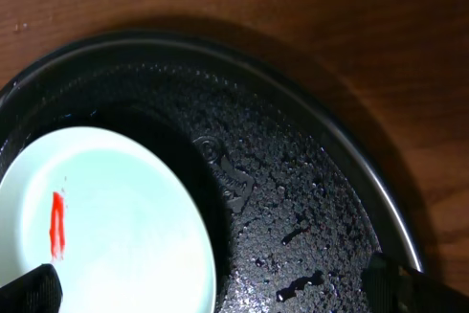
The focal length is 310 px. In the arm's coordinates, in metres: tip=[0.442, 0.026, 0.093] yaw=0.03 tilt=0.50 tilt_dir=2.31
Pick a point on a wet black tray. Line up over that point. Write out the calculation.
Wet black tray: at (299, 211)
Spot straight below the gripper: (259, 219)
Error right in the image ≈ 0.023 m
Error up in the image ≈ 0.007 m
Image right, in the arm's axes = (cos(yaw), sin(yaw)) = (cos(0.03), sin(0.03)) = (1.000, 0.030)
Image up, in the arm's axes = (-sin(yaw), cos(yaw)) = (-0.030, 1.000)
Move = error right × image right + error up × image up = 0.023 × (1.000, 0.030) + 0.007 × (-0.030, 1.000) = (0.023, 0.008) m
New position = tip + move = (0.442, 0.026) + (0.023, 0.008) = (0.465, 0.034) m
Distance to move = √(0.023² + 0.008²) = 0.024 m
Lined up to begin with (within 0.02 m)? 0.024 ≥ 0.02, so no
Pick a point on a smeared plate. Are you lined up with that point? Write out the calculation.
Smeared plate: at (133, 263)
Spot straight below the gripper: (259, 219)
Error right in the image ≈ -0.087 m
Error up in the image ≈ -0.038 m
Image right, in the arm's axes = (cos(yaw), sin(yaw)) = (cos(0.03), sin(0.03)) = (1.000, 0.030)
Image up, in the arm's axes = (-sin(yaw), cos(yaw)) = (-0.030, 1.000)
Move = error right × image right + error up × image up = -0.087 × (1.000, 0.030) + (-0.038) × (-0.030, 1.000) = (-0.086, -0.041) m
New position = tip + move = (0.442, 0.026) + (-0.086, -0.041) = (0.356, -0.015) m
Distance to move = √((-0.086)² + (-0.041)²) = 0.095 m
Lined up (within 0.02 m)? 0.095 ≥ 0.02, so no
